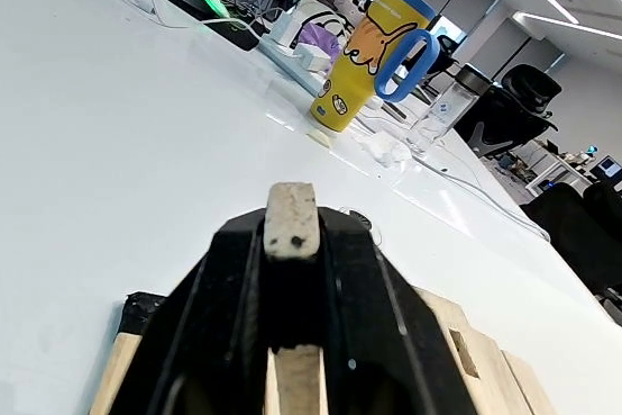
[request] What width must the gripper clear to close on the yellow cup at (396, 20)?
[reply] ~0.114m
